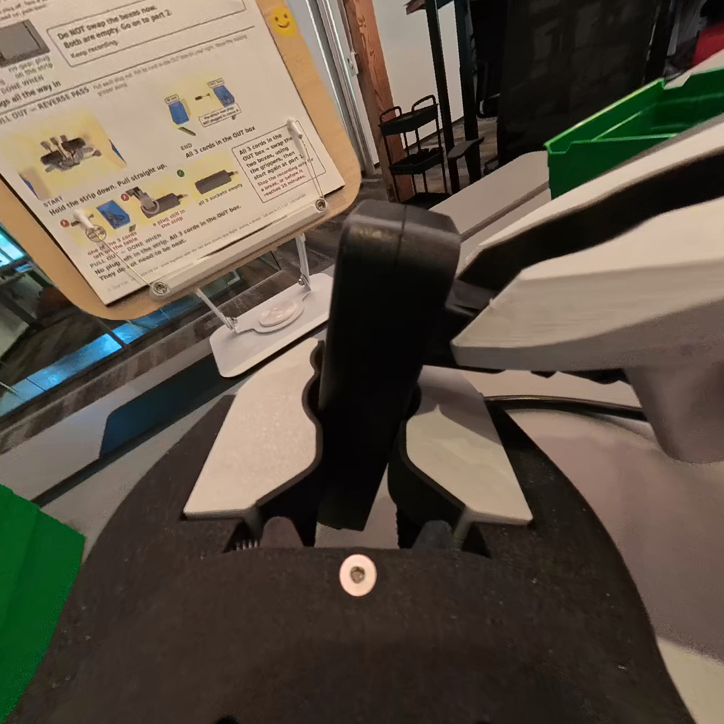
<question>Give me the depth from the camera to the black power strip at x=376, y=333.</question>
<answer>Somewhere near 0.07 m.</answer>
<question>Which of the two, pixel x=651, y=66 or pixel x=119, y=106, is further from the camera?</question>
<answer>The more distant is pixel x=651, y=66.</answer>
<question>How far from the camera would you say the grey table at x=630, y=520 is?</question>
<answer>Its depth is about 0.17 m.</answer>
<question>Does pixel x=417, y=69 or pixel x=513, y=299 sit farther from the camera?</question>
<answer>I think pixel x=417, y=69.</answer>
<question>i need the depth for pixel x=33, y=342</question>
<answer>I'd say 3.70 m.</answer>
